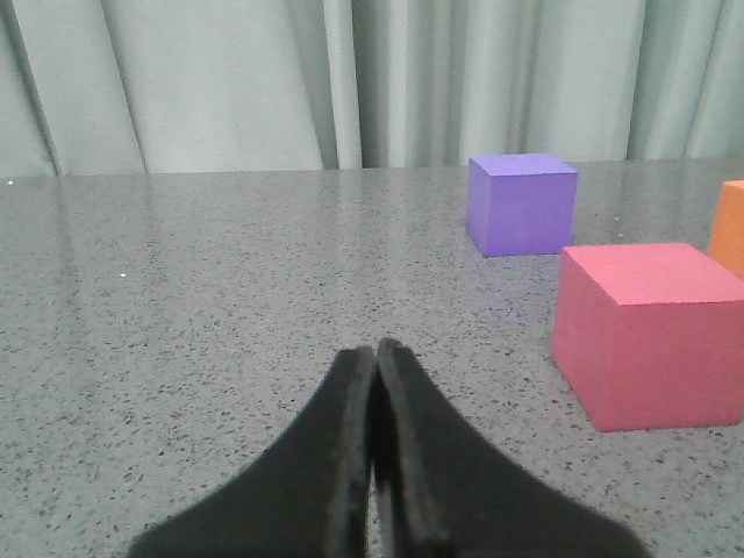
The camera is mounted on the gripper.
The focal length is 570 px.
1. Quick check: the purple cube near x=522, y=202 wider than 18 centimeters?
No
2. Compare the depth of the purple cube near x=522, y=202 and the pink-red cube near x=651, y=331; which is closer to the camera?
The pink-red cube
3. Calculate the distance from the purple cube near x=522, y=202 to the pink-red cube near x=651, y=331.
184 millimeters
